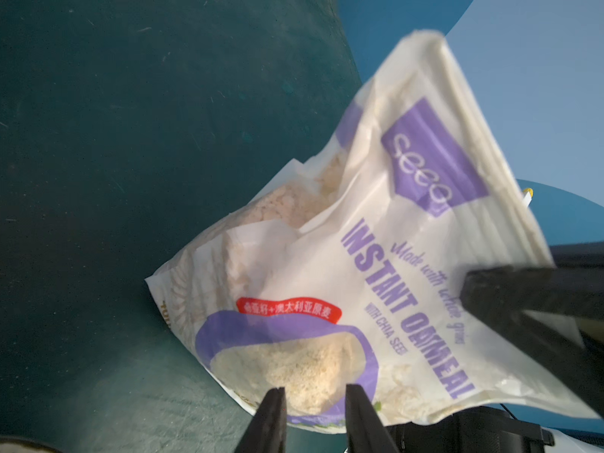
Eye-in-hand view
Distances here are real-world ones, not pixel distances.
The spot at pixel column 168, row 172 and the spot at pixel column 280, row 54 sit about 0.23 meters from each other.
Weighing the spot at pixel column 284, row 44 against the spot at pixel column 138, row 74 for camera distance, the nearer is the spot at pixel column 138, row 74.
Looking through the camera, the spot at pixel column 66, row 281 is about 0.15 meters away.
The spot at pixel column 116, row 275 and the spot at pixel column 284, row 44 sit about 0.34 meters from each other.
